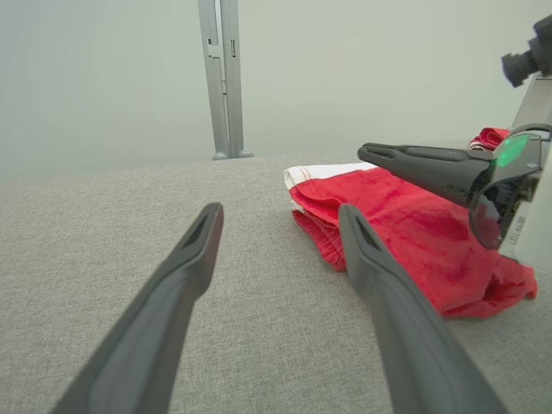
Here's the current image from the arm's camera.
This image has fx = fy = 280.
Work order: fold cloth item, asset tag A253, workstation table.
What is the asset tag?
The asset tag is A253.
If you measured straight from the point at [422, 229] to pixel [271, 359] with a ruler, what would you get? Tell me briefly.
Around 14.7 centimeters.
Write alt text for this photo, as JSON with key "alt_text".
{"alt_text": "Robot grippers over a grey surface with a crumpled red and white cloth"}
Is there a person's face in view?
No, no face is visible.
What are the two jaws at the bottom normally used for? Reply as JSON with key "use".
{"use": "gripping and picking up objects"}
